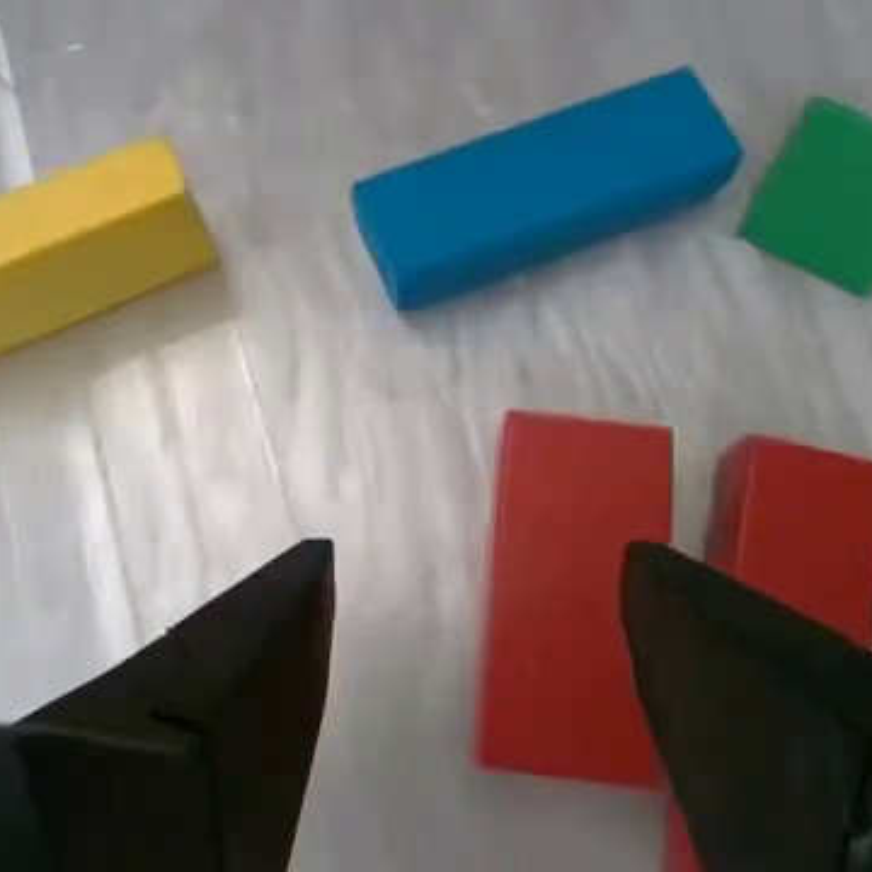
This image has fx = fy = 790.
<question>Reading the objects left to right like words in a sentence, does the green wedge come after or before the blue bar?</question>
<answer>After</answer>
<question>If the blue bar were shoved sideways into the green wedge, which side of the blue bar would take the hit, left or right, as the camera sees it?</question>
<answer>Right</answer>
